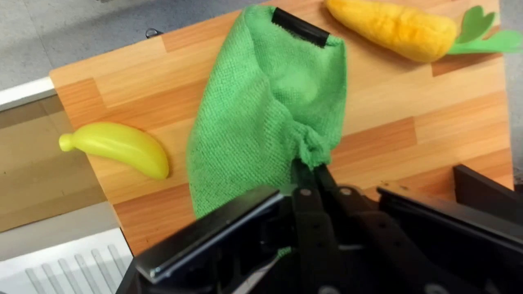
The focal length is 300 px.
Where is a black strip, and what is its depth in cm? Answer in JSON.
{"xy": [300, 26], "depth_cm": 23.8}
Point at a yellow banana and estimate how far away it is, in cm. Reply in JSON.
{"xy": [118, 147], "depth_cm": 26.4}
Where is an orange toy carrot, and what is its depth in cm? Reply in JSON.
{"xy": [396, 28], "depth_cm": 23.4}
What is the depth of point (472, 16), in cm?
25.3
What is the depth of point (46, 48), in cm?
79.6
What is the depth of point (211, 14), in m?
0.788
